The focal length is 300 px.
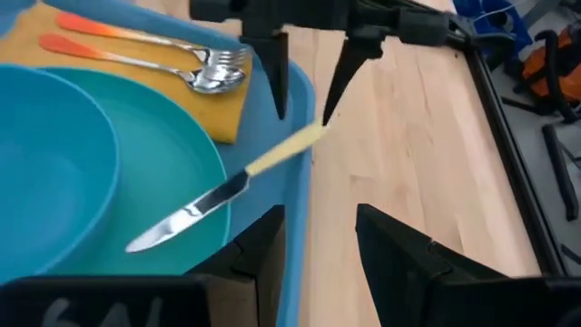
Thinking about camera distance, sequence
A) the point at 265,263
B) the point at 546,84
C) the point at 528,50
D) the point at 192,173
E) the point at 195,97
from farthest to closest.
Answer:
the point at 528,50 > the point at 546,84 > the point at 195,97 > the point at 192,173 > the point at 265,263

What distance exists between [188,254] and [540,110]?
281.8cm

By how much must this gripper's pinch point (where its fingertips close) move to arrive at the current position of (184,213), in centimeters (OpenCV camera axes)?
(-9.7, 2.0, 12.8)

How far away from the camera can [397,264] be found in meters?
0.07

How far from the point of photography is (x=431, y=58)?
50.3 cm

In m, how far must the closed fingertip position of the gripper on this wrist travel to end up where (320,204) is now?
0.20

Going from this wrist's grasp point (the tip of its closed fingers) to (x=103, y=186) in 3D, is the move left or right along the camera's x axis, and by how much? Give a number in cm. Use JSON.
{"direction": "left", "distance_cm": 13.5}

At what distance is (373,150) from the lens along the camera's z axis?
36.3 cm

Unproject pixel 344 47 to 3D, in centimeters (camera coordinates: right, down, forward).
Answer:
(3.9, -8.7, 21.6)

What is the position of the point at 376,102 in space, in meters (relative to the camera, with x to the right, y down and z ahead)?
(0.117, -0.088, 0.406)

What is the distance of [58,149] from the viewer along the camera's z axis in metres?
0.21

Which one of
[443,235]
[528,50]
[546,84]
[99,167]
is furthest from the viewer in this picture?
[528,50]

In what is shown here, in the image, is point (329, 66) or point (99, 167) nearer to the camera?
point (99, 167)

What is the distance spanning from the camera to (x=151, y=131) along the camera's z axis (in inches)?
10.68

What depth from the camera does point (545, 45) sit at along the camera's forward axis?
2068mm

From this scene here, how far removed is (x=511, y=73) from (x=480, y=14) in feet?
1.71

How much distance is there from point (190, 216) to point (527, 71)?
9.018 ft

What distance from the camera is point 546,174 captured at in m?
1.86

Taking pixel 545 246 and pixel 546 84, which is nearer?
pixel 545 246

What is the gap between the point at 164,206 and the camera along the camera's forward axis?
0.25 metres

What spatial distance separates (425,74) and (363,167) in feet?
0.78

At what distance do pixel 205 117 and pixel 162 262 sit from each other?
14.5cm

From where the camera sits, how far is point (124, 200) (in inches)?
9.52

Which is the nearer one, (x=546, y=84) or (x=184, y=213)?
(x=184, y=213)

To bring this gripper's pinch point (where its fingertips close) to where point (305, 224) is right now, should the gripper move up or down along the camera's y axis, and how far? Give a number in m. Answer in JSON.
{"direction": "down", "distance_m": 0.035}

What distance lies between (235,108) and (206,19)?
107 millimetres

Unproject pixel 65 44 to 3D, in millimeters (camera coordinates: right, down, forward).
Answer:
(-227, -121, 291)
